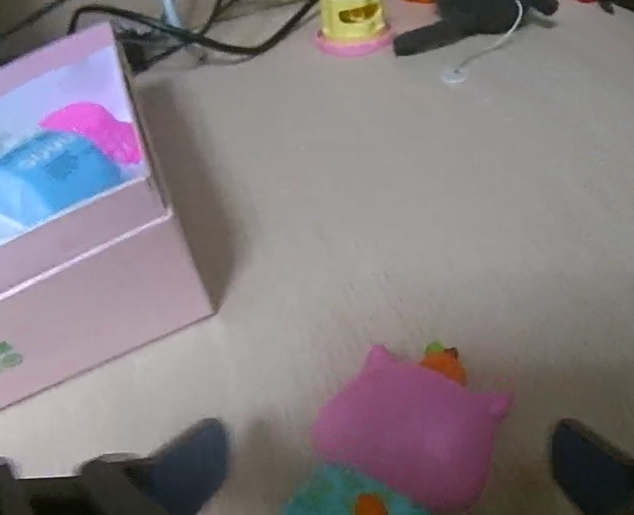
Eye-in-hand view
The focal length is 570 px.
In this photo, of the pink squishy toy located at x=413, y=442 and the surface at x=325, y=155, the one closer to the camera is the pink squishy toy located at x=413, y=442.
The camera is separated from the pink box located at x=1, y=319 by 6.7 in.
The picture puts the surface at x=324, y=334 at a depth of 7.8 in.
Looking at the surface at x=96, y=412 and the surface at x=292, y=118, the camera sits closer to the surface at x=96, y=412.
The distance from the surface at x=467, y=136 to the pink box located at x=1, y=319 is 8.7 in.
